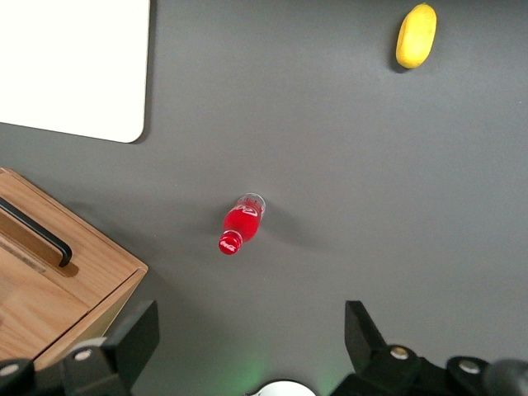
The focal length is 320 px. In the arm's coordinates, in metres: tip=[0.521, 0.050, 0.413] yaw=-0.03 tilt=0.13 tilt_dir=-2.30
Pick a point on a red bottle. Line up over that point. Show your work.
Red bottle: at (239, 223)
Going straight down, the gripper lands at: (283, 173)
Offset right in the picture ≈ -0.059 m
Offset up in the picture ≈ -0.052 m
Picture right, in the arm's axes = (cos(yaw), sin(yaw)) = (cos(-0.03), sin(-0.03)) = (1.000, -0.030)
Picture up, in the arm's axes = (-sin(yaw), cos(yaw)) = (0.030, 1.000)
Move = offset right × picture right + offset up × picture up = -0.059 × (1.000, -0.030) + (-0.052) × (0.030, 1.000) = (-0.061, -0.050) m
Target = tip + move = (0.521, 0.050) + (-0.061, -0.050) = (0.460, 0.000) m
Distance to move = √((-0.061)² + (-0.050)²) = 0.079 m
Lined up to begin with (within 0.02 m)? 0.079 ≥ 0.02, so no
